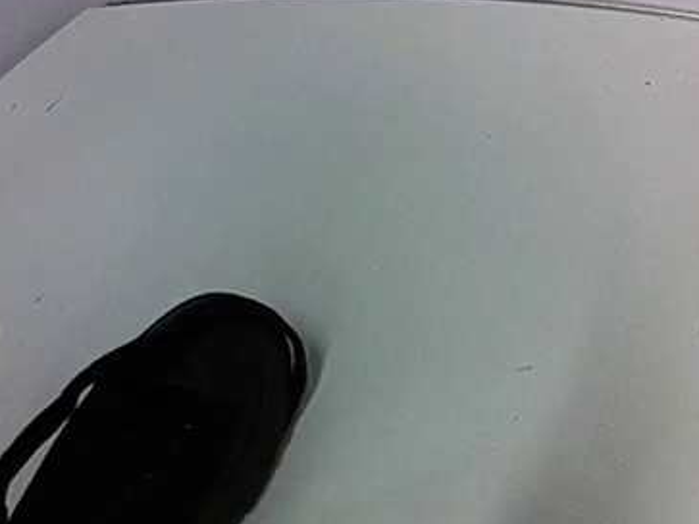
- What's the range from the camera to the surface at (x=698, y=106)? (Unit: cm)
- Maybe 36.1 centimeters.
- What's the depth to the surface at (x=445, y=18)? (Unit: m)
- 0.494 meters.
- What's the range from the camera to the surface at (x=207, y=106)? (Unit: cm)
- That's 47.7 centimeters.
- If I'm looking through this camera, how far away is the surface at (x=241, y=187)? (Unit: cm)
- About 39.6 centimeters from the camera.
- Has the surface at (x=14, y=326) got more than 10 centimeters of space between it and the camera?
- Yes.
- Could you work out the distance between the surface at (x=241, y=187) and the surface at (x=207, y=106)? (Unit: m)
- My estimate is 0.114 meters.
